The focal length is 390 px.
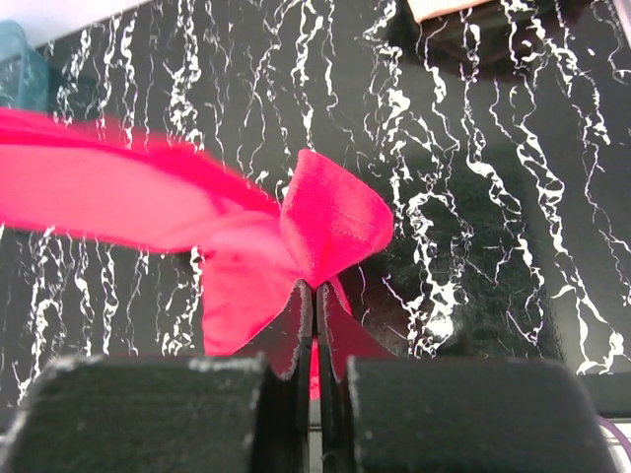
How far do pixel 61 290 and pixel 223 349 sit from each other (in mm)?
319

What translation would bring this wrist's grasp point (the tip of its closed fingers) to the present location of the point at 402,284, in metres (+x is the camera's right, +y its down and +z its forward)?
(0.098, 0.031, 0.296)

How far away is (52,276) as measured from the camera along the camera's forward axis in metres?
0.627

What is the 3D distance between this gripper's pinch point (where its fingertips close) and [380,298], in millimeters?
313

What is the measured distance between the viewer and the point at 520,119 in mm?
447

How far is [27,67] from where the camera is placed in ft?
2.495

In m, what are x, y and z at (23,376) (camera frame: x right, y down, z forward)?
(-0.464, 0.214, 0.598)

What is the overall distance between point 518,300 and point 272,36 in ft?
1.675

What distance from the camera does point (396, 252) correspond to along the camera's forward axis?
0.456 metres

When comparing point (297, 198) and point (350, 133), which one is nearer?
point (297, 198)

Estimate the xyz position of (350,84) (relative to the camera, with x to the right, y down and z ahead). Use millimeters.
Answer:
(43, -216, 531)

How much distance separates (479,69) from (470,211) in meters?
0.185

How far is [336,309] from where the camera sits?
112 mm

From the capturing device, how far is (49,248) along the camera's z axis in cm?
64.4

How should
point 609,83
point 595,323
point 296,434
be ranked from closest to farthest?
point 296,434 → point 595,323 → point 609,83

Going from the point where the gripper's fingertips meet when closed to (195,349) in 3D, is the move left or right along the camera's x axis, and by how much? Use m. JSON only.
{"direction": "left", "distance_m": 0.163}

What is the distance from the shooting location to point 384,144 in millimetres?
494

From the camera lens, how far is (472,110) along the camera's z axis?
0.467m

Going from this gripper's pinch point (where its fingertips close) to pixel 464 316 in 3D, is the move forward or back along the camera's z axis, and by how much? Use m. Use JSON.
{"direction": "forward", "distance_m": 0.267}

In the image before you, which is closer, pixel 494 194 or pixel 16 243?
pixel 494 194

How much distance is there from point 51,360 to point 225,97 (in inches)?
19.14

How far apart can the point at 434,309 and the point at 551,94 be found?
11.20 inches

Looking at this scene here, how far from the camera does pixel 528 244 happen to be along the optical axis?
16.25 inches

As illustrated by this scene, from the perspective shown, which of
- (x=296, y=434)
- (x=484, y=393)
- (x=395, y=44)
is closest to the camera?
(x=484, y=393)

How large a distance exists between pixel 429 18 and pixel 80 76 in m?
0.640

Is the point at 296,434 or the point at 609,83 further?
the point at 609,83

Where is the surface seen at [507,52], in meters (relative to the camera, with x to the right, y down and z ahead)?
(0.231, -0.232, 0.470)
